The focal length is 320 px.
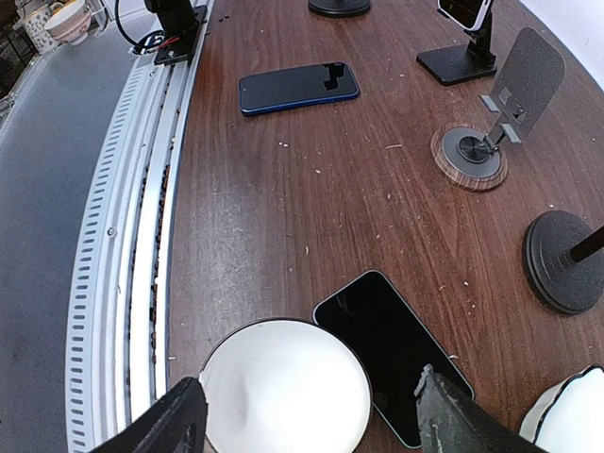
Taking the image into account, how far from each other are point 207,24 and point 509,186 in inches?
22.01

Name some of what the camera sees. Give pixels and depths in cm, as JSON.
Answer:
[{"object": "phone", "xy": [392, 354], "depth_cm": 23.6}]

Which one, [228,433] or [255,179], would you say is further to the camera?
[255,179]

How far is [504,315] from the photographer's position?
24.5 cm

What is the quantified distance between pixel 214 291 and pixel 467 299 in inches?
8.95

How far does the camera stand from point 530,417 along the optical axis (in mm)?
186

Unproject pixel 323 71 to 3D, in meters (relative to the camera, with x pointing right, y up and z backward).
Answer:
(0.022, 0.201, -0.389)

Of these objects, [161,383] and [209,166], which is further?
[209,166]

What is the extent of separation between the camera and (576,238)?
0.251m

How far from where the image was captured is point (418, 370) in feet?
0.748

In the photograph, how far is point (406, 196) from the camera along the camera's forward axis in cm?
30.5

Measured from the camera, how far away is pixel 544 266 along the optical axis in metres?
0.245

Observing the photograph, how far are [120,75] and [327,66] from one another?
358 millimetres

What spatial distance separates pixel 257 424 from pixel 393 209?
0.221 m

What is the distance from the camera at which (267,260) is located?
287mm

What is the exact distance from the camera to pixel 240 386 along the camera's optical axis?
185 millimetres

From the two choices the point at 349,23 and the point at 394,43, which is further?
the point at 349,23

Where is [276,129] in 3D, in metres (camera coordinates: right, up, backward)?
(-0.034, 0.108, -0.356)
